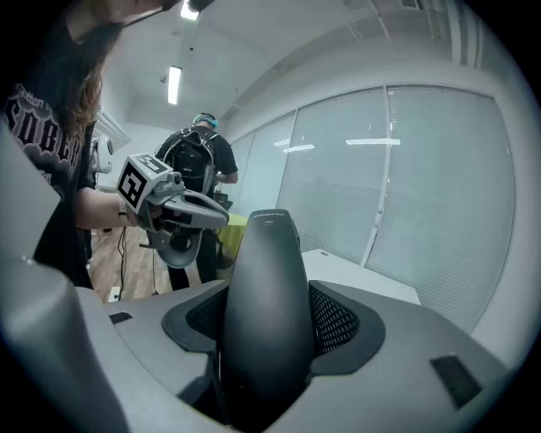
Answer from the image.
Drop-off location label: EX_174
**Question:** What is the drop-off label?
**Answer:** The drop-off label is EX_174.

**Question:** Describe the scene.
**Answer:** This is a wide fisheye view of a bright indoor room with glass panels along the right side. A person in a dark printed shirt on the left holds a grey device with a black-and-white marker cube. Another person wearing a backpack stands farther back, and a black rounded object is in front of the camera.

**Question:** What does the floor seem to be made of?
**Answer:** Wood or wood-look planks

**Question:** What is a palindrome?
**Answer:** A palindrome is a word or phrase that reads the same forwards and backwards.

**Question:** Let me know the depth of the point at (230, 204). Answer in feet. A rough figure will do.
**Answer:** 8 feet or so.

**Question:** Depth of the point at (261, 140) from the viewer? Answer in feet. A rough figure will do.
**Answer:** Its depth is about 7 feet.

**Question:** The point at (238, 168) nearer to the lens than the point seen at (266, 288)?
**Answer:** No

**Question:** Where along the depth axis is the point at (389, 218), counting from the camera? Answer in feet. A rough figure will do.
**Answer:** Roughly 2 feet.

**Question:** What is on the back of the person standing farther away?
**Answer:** A black backpack

